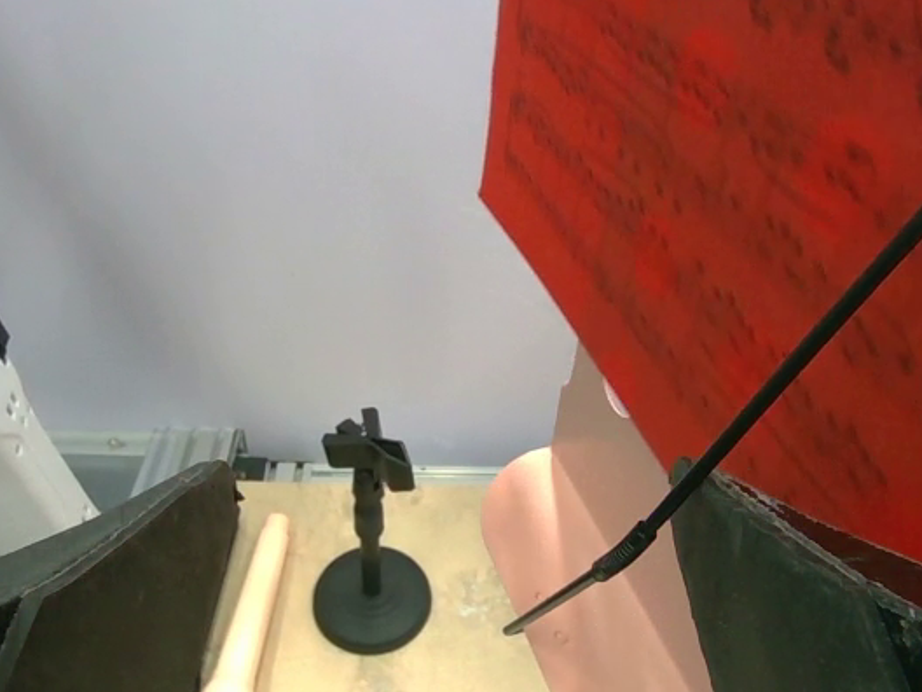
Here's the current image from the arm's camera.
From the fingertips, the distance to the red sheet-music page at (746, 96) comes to 10.4 cm.
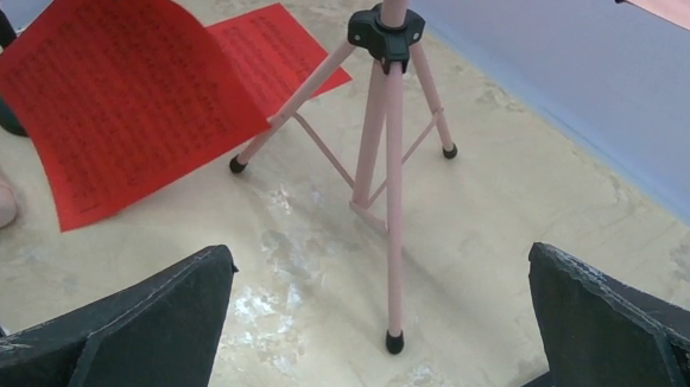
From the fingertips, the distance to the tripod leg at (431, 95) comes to 41.3 cm.
